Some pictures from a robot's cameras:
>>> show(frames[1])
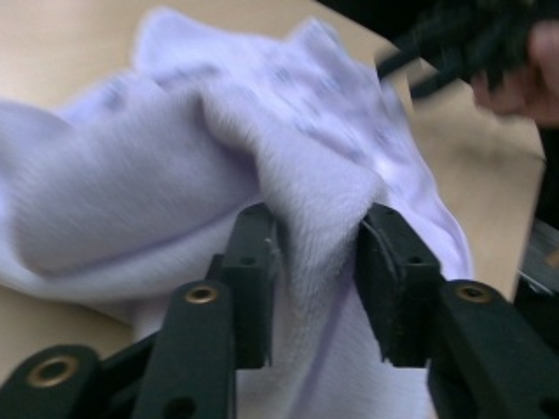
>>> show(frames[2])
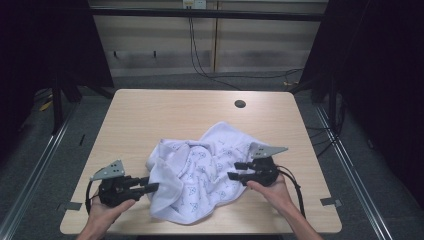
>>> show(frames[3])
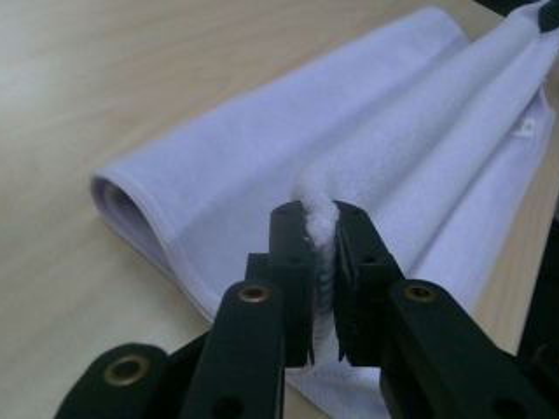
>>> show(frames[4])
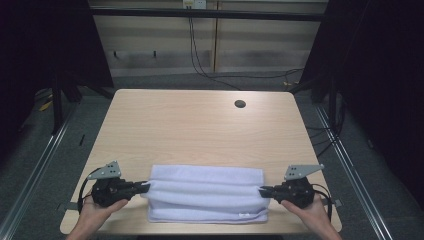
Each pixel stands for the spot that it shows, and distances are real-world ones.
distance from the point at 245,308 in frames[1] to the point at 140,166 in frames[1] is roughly 68 mm
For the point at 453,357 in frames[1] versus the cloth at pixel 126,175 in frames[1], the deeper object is the cloth at pixel 126,175 in frames[1].
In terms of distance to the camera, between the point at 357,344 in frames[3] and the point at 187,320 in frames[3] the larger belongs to the point at 187,320 in frames[3].
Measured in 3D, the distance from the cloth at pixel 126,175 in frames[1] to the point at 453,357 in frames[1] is 102 mm.
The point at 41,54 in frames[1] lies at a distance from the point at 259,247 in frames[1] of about 321 mm.
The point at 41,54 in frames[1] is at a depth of 305 mm.
